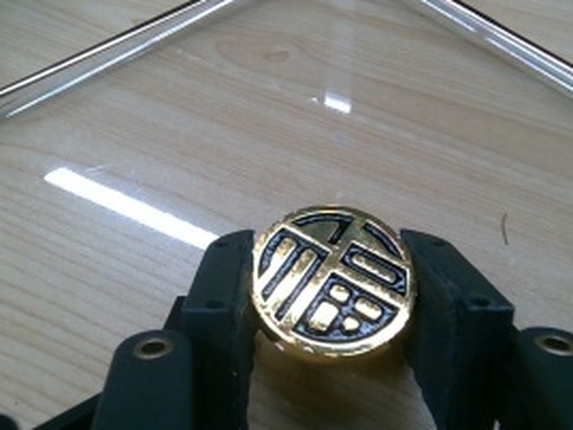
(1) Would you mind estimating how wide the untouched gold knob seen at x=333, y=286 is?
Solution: about 1.1 inches
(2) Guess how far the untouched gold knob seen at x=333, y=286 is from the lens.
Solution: about 3.1 inches
